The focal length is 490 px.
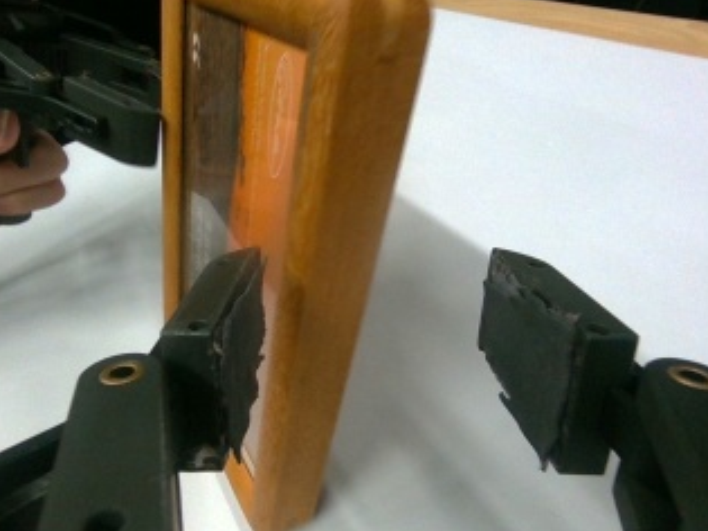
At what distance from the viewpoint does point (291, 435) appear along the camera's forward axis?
0.443ft

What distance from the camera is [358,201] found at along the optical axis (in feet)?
0.335

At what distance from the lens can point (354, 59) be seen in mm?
86

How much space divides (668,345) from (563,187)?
0.351 feet

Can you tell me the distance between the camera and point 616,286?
220 millimetres

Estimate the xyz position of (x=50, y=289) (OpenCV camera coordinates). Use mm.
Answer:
(-201, 16, 310)

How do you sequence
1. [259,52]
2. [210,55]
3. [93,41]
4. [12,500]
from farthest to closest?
[93,41]
[210,55]
[259,52]
[12,500]

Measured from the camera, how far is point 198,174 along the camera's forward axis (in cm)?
17.1

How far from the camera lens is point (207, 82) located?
0.154 m

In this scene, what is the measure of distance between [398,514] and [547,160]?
21.5 cm

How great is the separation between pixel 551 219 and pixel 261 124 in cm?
18.1

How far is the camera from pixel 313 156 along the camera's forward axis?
9.6cm

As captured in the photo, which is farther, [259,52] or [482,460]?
[482,460]

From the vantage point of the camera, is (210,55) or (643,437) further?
(210,55)

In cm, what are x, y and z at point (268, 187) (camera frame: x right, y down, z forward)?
(-2.3, -2.1, 12.9)

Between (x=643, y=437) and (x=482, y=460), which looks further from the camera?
(x=482, y=460)

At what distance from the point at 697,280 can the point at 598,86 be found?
17.7 centimetres

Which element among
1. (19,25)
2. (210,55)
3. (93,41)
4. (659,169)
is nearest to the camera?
(210,55)

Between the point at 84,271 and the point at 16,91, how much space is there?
0.168 metres

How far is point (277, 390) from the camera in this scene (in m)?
0.128

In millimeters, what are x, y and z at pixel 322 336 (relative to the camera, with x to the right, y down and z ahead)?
(-8, 17, 119)

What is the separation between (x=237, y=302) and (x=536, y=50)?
1.289 ft

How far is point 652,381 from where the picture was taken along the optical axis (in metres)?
0.069
